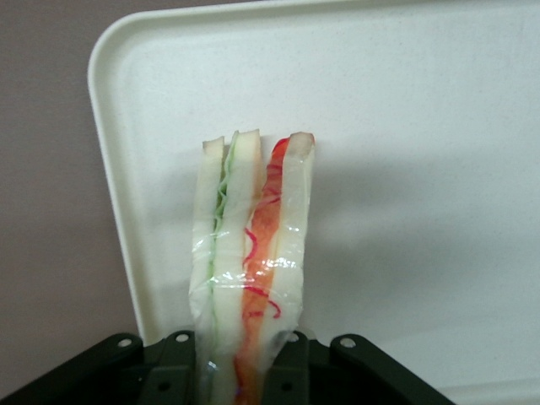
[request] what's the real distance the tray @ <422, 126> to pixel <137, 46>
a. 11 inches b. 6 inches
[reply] b. 6 inches
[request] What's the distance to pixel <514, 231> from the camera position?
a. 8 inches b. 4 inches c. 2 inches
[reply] a. 8 inches
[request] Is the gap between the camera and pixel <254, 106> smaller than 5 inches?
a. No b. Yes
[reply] a. No
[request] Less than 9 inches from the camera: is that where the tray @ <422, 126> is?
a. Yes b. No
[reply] a. Yes
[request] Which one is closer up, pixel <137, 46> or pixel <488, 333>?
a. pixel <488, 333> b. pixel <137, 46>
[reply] b. pixel <137, 46>
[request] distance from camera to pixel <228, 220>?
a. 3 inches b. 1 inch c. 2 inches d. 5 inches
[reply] d. 5 inches
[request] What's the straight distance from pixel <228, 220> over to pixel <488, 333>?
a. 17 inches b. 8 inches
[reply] b. 8 inches
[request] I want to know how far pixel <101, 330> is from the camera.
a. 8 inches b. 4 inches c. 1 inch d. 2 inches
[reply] a. 8 inches
